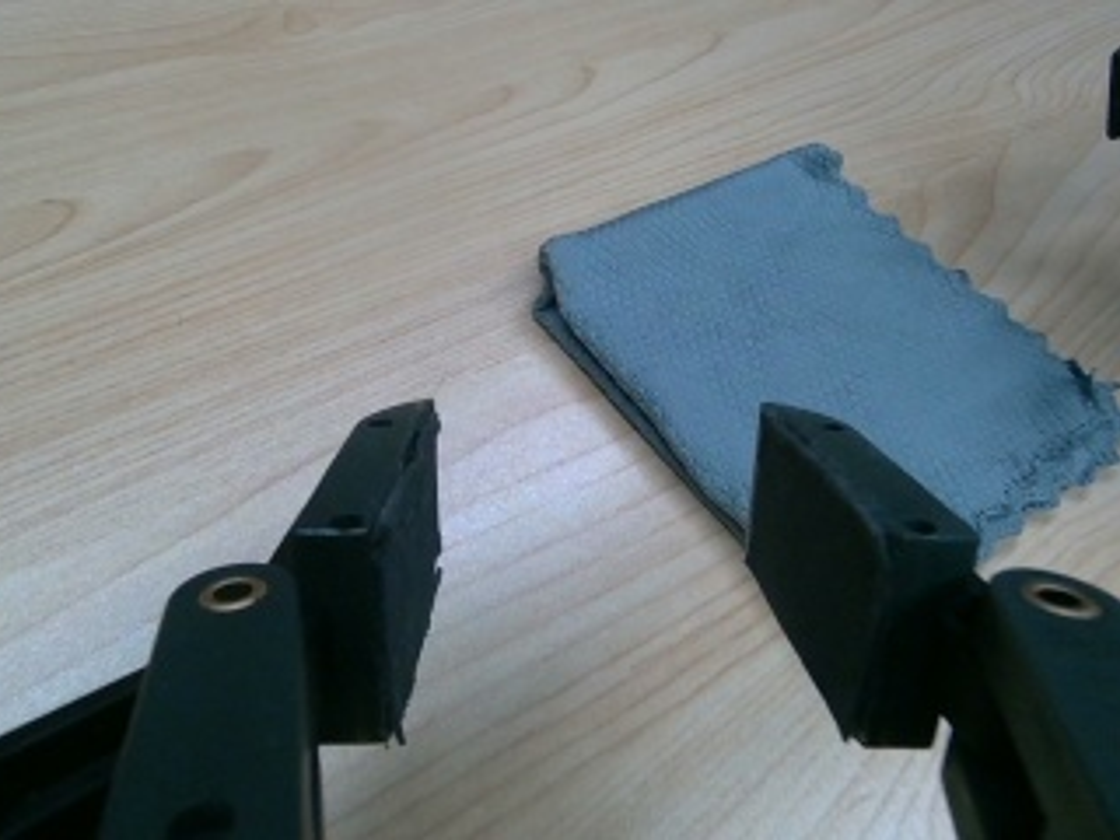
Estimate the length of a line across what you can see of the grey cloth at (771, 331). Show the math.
Actual size ≈ 12.0 cm
Edge pixels: (630, 213), (1012, 532)
Size in pixels = √((1012 − 630)² + (532 − 213)²) = 498 px
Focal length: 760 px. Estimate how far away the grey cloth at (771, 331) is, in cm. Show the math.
Depth = focal length × actual size ÷ size in pixels = 760 × 12.0 ÷ 498 = 18.3 cm
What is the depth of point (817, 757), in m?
0.14
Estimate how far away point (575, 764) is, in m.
0.13
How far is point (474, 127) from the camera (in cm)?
23.1
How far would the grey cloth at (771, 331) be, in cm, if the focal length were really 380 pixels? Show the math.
Depth = focal length × actual size ÷ size in pixels = 380 × 12.0 ÷ 498 = 9.2 cm
